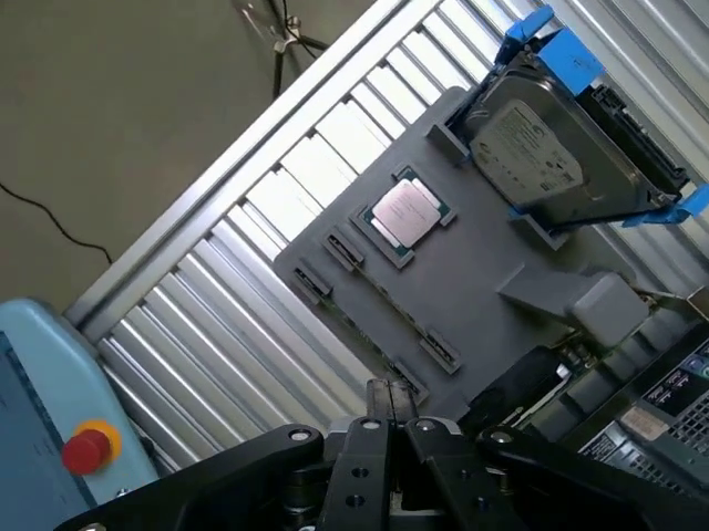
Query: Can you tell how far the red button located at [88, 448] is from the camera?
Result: 31 cm.
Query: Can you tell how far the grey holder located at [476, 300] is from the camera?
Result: 35 cm.
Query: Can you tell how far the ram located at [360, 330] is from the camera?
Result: 35 cm.
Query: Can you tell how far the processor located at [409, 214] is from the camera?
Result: 33 cm.
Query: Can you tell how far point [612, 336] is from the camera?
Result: 21 cm.
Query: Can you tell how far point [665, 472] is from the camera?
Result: 30 cm.
